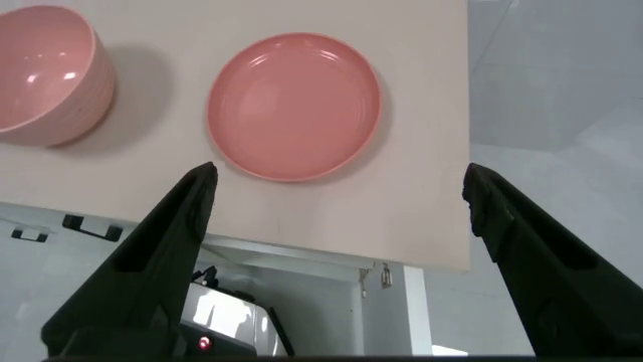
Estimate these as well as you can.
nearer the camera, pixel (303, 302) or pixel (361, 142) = Pixel (361, 142)
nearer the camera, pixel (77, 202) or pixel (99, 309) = Pixel (99, 309)
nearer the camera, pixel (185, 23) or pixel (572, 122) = Pixel (185, 23)
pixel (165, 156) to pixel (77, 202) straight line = 9.4 cm
